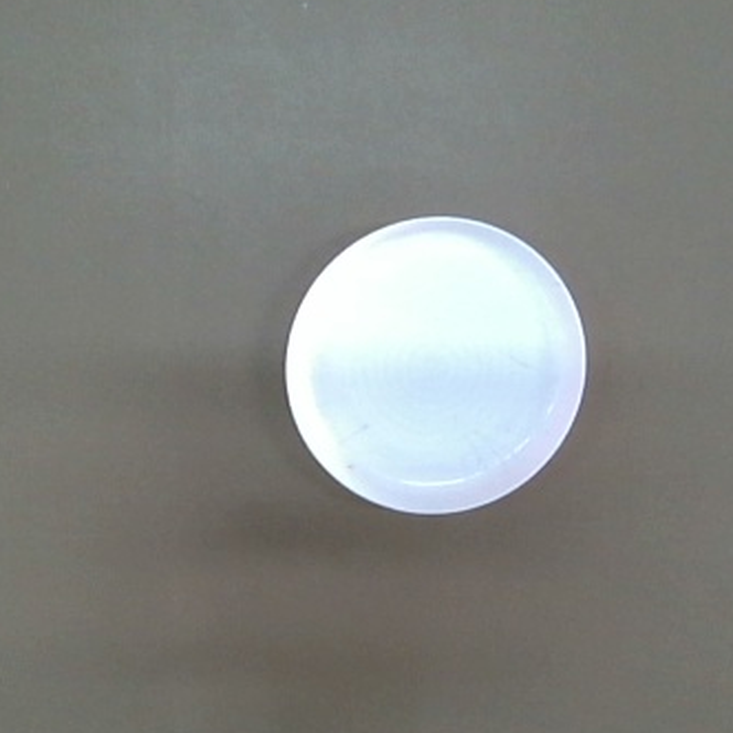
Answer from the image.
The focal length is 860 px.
In reality, the white plate seen at (x=438, y=358) is 0.184 meters wide.
Seen from the camera, the white plate seen at (x=438, y=358) lies at a depth of 0.542 meters.
